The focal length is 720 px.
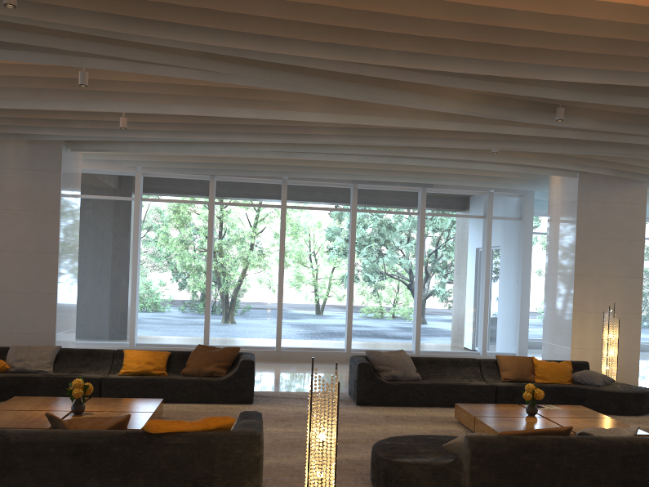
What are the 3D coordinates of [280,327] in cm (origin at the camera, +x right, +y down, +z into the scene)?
(-85, 162, 1401)

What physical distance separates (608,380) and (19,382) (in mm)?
7817

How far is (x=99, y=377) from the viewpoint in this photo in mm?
9062

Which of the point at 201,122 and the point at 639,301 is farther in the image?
the point at 639,301

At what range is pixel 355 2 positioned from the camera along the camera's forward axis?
563 cm

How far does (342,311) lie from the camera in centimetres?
1435

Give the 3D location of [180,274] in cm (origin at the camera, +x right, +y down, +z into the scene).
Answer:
(-278, 60, 1409)

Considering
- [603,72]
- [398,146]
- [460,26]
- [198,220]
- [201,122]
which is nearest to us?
[460,26]

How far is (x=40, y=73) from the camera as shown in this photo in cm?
817

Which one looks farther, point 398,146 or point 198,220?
point 198,220

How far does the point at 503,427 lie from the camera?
7.21m

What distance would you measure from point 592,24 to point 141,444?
4773 millimetres

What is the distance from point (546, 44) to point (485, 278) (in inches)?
347

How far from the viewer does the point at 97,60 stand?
22.2ft

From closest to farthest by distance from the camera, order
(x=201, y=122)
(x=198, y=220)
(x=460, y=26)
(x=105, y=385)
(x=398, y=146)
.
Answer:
(x=460, y=26) < (x=105, y=385) < (x=201, y=122) < (x=398, y=146) < (x=198, y=220)

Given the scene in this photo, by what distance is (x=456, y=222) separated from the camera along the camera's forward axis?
1463 centimetres

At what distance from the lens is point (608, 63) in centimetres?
626

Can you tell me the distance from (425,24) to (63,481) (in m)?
4.35

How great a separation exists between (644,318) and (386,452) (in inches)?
613

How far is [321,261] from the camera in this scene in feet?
47.1

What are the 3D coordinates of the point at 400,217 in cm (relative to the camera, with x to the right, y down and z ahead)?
(153, -51, 1453)

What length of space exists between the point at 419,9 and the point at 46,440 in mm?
4156
